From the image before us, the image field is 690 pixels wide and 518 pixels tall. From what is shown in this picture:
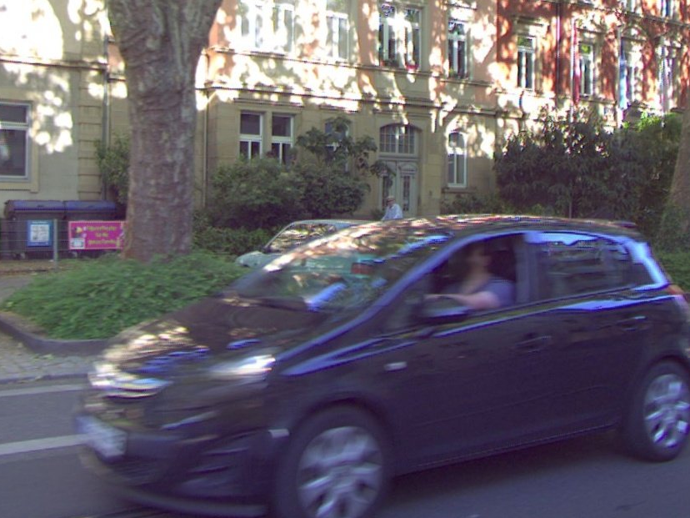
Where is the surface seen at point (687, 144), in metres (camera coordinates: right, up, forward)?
(6.78, 2.22, 17.30)

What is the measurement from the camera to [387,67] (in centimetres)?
2585

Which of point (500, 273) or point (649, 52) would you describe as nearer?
point (500, 273)

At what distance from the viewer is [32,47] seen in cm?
1964

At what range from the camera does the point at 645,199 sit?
29.7 m

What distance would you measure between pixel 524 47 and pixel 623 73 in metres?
5.45

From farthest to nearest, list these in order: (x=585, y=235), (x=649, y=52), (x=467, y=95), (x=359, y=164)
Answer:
(x=649, y=52), (x=467, y=95), (x=359, y=164), (x=585, y=235)

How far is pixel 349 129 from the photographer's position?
2513 cm

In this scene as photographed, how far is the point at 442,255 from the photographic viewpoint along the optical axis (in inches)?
231

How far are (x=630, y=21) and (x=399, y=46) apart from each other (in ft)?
40.6

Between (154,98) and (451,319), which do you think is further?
(154,98)

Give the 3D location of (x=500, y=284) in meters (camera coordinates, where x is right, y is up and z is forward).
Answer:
(0.97, -0.14, 5.43)

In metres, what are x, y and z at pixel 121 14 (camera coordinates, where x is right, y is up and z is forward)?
(-2.55, 2.67, 8.97)

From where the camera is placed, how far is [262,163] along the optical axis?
21464 millimetres

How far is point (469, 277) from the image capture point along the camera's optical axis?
4.52 meters

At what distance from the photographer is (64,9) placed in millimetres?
20181

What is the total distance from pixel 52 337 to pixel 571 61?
23104mm

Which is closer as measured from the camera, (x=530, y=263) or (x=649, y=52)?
(x=530, y=263)

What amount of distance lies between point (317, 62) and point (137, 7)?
15.6 m

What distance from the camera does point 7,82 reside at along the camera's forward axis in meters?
19.4

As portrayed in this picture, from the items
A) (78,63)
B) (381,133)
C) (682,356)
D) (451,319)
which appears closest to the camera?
(451,319)

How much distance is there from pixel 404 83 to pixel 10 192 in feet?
42.4

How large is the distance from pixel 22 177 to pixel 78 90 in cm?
261
